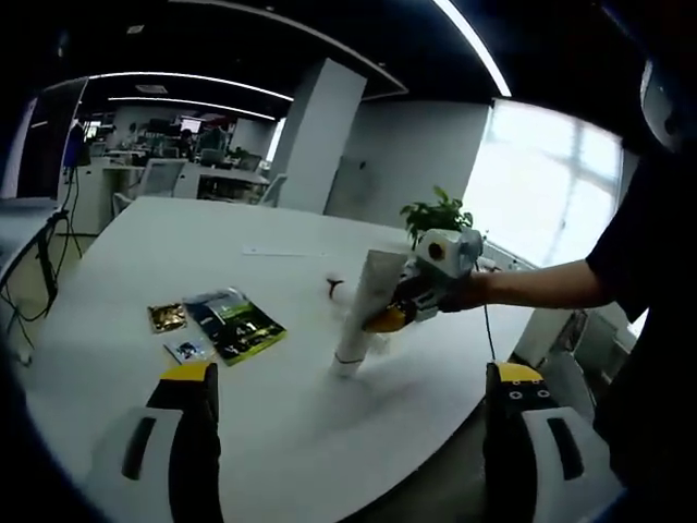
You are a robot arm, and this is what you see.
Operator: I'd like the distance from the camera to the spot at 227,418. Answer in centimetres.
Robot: 17.7 cm.
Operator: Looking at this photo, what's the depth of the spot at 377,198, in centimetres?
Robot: 339.4 cm.
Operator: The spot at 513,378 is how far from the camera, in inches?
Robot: 3.1 in.
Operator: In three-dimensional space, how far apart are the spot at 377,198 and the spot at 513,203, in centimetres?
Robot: 198.3 cm.
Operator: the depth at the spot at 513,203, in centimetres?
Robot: 198.5 cm.
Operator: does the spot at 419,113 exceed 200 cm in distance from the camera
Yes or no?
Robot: Yes.
